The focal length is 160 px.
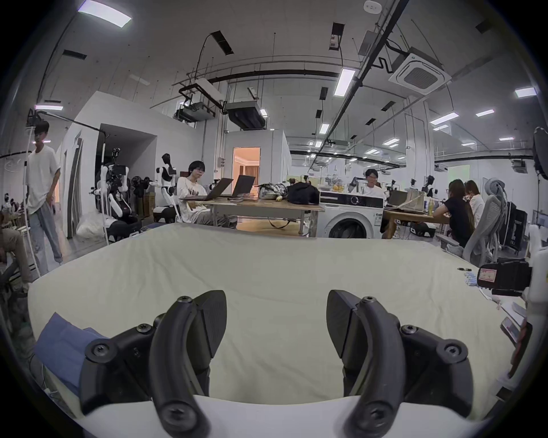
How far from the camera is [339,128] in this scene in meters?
7.30

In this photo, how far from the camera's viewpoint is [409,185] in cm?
482.9

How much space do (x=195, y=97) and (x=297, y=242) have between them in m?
5.86

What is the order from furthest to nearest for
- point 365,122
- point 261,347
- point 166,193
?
point 365,122
point 166,193
point 261,347

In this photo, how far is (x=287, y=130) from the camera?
7.47 metres

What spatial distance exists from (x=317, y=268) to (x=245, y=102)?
17.939 ft

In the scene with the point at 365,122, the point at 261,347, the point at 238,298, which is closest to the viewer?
the point at 261,347

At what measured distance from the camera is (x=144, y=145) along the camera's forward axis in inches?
138.52

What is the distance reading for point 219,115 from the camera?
5170mm

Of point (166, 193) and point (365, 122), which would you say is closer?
point (166, 193)

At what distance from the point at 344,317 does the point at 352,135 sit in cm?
952.8

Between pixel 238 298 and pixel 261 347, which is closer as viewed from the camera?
pixel 261 347

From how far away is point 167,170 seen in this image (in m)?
2.91

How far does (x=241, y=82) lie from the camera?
477.0 centimetres

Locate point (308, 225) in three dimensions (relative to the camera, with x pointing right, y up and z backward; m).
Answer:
(0.291, -0.050, -1.340)

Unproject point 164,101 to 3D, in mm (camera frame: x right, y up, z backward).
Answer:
(-3983, 4319, -3971)

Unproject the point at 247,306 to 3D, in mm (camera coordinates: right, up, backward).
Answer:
(-64, -209, -353)

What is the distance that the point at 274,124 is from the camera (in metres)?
7.39

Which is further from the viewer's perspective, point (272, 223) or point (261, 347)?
point (272, 223)

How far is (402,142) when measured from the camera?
5.30 metres

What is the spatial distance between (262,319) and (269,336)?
0.05 meters

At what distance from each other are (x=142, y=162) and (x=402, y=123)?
979.6cm

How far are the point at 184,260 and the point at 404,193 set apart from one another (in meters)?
1.94
